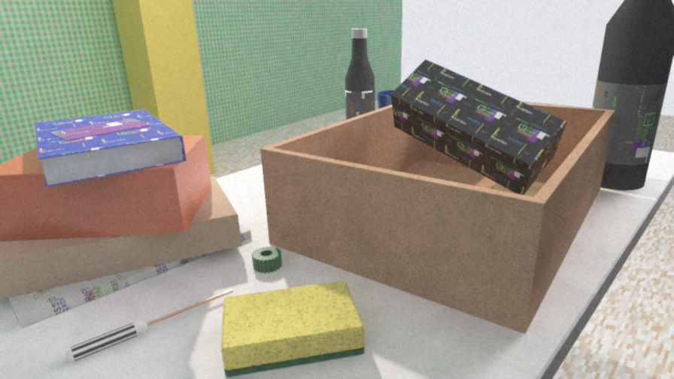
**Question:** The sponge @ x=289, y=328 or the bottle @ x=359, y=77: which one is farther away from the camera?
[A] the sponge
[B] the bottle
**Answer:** [B]

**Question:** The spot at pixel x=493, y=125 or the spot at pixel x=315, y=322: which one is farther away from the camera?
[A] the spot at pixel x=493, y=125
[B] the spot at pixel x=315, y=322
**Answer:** [A]

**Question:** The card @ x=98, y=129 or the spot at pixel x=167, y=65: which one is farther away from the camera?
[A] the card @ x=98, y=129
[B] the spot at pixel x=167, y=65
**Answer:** [B]

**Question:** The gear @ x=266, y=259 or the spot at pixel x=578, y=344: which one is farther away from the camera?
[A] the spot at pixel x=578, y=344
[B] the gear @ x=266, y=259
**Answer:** [A]

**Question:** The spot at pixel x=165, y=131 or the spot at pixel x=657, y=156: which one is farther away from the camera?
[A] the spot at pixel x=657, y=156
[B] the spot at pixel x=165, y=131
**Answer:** [A]

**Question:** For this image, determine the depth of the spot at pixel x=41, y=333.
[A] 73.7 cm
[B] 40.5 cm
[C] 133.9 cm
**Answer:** [B]

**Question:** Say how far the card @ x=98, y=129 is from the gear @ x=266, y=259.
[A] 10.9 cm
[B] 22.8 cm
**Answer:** [B]

